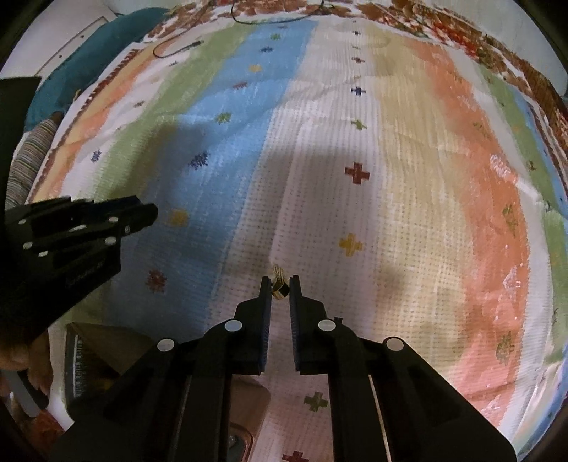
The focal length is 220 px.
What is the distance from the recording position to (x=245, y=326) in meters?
0.08

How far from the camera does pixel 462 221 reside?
14.1cm

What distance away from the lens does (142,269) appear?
158mm

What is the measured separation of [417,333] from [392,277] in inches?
1.86

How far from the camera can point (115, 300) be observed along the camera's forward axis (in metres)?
0.15

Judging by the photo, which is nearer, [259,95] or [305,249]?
[305,249]

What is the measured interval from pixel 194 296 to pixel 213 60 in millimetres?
347

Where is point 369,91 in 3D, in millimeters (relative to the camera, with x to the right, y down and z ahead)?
(96, -157, 192)

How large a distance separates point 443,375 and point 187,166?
0.28 m

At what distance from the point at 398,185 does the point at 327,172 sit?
0.06m

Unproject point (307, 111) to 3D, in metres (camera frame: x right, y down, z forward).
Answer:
(0.024, -0.117, 0.188)

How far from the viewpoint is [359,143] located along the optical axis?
0.555ft

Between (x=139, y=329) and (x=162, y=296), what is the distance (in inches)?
1.58

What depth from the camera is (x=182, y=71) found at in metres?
0.26

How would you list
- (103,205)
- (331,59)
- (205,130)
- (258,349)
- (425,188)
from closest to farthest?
1. (258,349)
2. (103,205)
3. (425,188)
4. (205,130)
5. (331,59)

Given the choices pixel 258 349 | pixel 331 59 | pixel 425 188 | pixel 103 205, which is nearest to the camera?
pixel 258 349

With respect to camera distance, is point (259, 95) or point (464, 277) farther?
point (259, 95)

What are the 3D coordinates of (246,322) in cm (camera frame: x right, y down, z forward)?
(-1.5, 3.6, 8.1)

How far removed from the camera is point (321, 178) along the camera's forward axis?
0.16m

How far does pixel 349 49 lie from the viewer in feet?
0.79

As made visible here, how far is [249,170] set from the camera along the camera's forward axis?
0.17 metres

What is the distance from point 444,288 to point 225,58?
402 mm

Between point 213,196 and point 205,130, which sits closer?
point 213,196
